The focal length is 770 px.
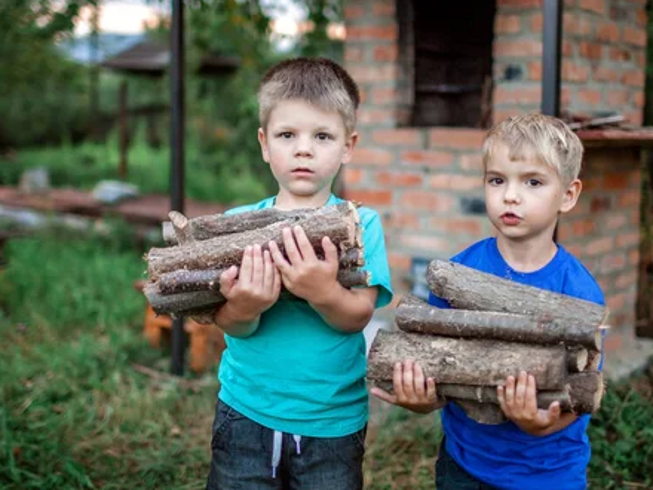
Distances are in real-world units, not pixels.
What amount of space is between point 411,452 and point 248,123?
296 inches

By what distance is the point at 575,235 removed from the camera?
4.03 metres

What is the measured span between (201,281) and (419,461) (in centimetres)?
192

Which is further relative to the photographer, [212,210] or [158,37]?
[158,37]

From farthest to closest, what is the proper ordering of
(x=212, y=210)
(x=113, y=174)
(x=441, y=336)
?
(x=113, y=174)
(x=212, y=210)
(x=441, y=336)

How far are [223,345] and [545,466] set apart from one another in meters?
2.92

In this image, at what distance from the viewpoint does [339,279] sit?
5.98ft

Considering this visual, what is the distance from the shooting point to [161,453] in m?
3.49

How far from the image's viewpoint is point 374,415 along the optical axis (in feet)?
12.4

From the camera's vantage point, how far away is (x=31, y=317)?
17.7 ft

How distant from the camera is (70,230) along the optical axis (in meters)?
7.72

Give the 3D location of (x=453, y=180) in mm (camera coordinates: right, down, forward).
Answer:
(697, -354, 4222)

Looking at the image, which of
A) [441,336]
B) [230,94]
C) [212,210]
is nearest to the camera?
[441,336]

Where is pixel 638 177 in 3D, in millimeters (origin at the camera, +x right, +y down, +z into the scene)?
(1893, -409, 4628)

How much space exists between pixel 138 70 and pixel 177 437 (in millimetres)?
11193

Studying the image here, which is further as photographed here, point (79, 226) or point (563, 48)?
point (79, 226)

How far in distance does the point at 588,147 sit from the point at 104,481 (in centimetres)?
284

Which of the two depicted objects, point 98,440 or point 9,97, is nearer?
point 98,440

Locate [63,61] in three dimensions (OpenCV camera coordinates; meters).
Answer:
(-4.98, -3.47, 14.68)

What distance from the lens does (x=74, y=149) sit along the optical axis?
15.2m

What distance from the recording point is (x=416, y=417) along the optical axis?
145 inches

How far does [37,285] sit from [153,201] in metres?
2.94

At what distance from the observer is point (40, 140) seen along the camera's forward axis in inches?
625
